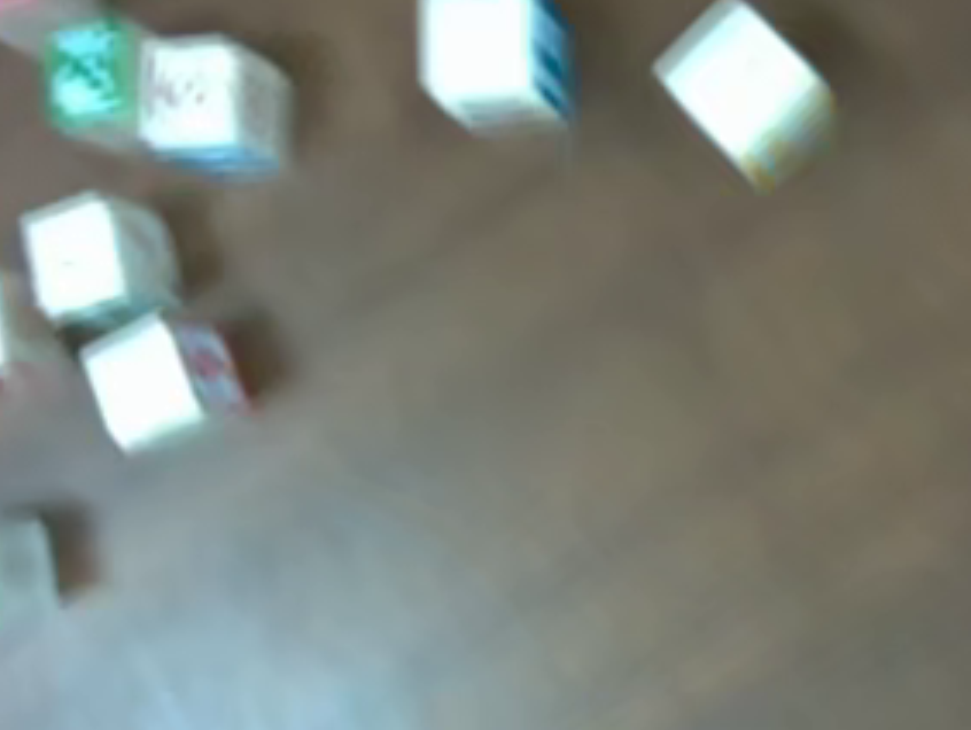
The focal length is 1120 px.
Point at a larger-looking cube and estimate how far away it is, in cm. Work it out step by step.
Location: (494, 22)
Endpoints: (420, 54), (568, 45)
Size in the image = √((568 - 420)² + (54 - 45)²) = 148 px
Physical size ≈ 4.2 cm
Distance from the camera = focal length × physical size / size in the image = 1120 × 4.2 / 148 = 31.8 cm
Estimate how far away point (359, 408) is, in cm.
34.7
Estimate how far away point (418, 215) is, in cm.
34.4
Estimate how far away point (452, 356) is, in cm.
34.0
